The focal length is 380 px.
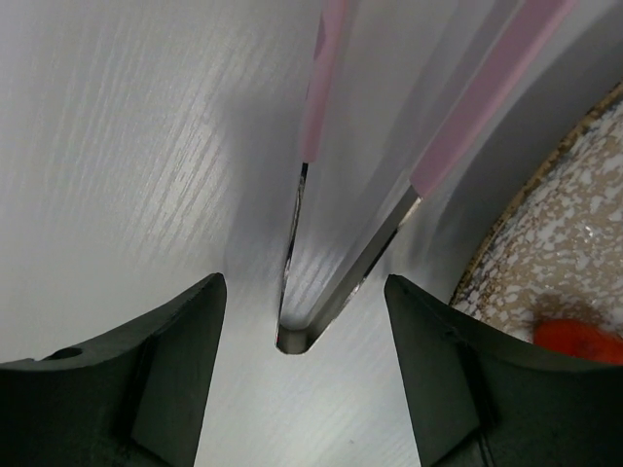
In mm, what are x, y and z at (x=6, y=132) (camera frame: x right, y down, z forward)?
(-107, -36, 131)

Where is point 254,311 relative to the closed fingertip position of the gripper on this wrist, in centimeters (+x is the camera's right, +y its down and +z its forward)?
(-2.3, 1.3, 1.5)

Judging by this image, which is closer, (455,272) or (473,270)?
(473,270)

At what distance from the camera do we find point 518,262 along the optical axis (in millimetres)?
140

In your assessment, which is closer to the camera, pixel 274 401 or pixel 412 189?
pixel 412 189

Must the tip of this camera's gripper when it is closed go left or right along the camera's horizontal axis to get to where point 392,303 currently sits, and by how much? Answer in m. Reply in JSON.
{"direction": "right", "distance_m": 0.032}

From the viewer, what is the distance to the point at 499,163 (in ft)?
0.436

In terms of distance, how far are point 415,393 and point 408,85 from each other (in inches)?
3.77

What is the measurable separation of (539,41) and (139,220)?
14.7cm

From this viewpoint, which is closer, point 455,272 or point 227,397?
point 455,272

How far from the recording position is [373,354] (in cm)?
17.4

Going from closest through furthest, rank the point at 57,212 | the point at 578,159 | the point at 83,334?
the point at 578,159 < the point at 57,212 < the point at 83,334

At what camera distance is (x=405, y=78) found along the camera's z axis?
4.73 inches

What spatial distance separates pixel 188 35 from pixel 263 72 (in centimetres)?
2.5

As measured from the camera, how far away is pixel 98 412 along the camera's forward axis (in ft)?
0.198

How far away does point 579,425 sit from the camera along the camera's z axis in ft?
0.165

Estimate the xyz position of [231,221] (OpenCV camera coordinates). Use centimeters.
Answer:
(-3.1, -0.6, 14.5)

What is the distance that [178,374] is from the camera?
97 millimetres

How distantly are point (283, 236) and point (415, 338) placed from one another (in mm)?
62

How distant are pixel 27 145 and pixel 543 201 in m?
0.179

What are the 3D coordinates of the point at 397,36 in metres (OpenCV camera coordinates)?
(0.026, -0.061, 0.115)

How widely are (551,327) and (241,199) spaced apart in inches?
5.05

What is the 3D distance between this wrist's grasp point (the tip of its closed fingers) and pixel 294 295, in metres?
0.013

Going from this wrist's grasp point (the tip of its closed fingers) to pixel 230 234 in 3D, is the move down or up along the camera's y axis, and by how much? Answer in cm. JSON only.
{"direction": "up", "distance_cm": 2.0}

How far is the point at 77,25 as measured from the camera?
115 mm

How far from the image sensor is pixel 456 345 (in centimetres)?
8.4

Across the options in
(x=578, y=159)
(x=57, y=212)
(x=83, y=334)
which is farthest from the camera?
(x=83, y=334)
